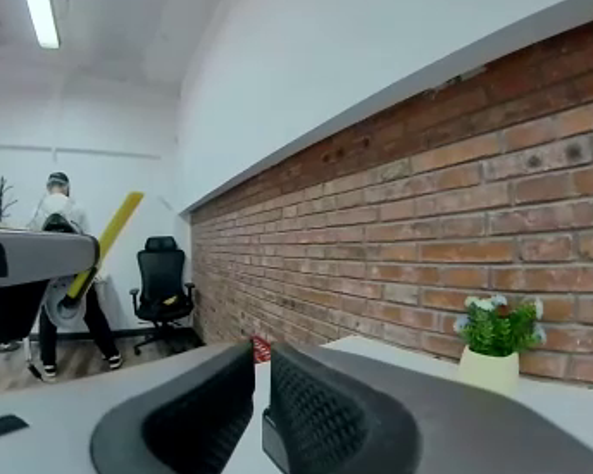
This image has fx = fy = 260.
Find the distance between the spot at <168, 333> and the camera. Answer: Looks like 9.5 ft.
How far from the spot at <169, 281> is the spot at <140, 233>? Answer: 2.7 ft or so.
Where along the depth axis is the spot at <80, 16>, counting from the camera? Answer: About 5.4 ft.
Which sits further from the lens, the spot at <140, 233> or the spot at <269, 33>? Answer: Looks like the spot at <140, 233>.
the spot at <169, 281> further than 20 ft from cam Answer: no
